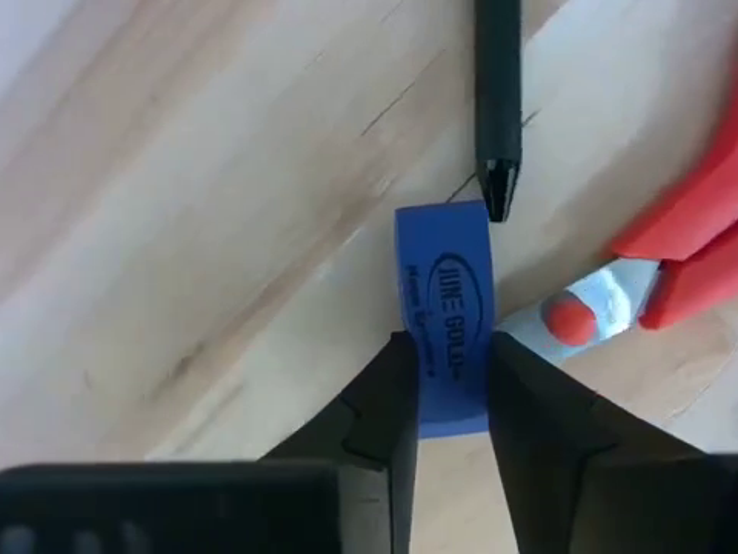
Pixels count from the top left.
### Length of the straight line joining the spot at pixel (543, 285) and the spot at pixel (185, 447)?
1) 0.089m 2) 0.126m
1) 0.089m

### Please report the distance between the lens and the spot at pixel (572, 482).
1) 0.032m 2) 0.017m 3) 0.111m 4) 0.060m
4) 0.060m

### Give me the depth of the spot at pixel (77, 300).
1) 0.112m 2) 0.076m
1) 0.112m

